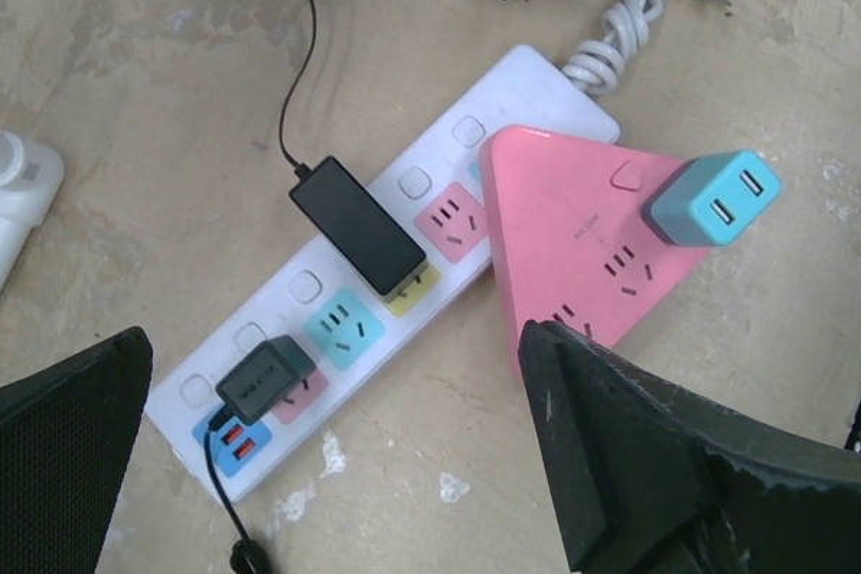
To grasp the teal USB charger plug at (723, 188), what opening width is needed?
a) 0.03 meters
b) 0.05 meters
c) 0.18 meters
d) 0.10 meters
b)
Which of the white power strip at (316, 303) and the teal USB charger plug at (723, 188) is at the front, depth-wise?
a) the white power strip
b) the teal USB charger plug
b)
